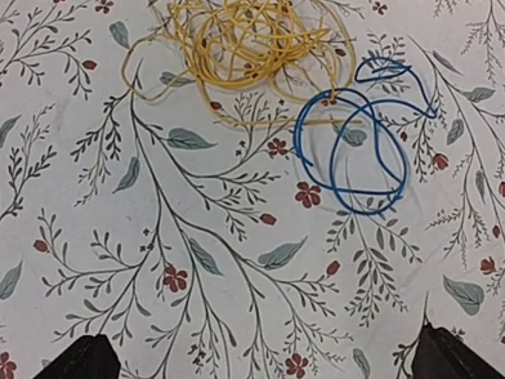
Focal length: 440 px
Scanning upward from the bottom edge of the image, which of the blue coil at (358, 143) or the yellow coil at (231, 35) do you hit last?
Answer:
The yellow coil.
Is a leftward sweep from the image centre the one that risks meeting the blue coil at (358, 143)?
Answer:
No.
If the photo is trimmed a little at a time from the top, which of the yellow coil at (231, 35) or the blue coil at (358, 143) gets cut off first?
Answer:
The yellow coil.
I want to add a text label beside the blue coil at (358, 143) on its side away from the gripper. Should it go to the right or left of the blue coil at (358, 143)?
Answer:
Right.
